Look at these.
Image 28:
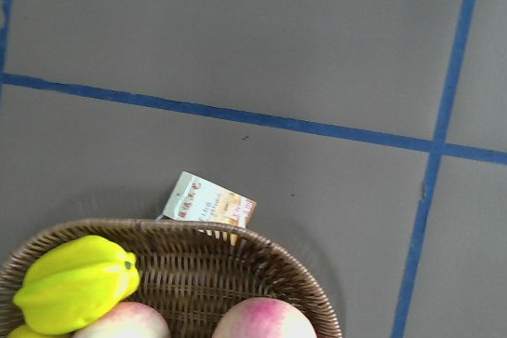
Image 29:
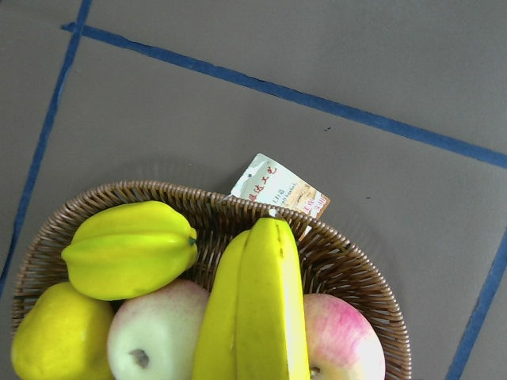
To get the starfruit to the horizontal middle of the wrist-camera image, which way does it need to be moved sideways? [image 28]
right
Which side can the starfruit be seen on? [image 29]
left
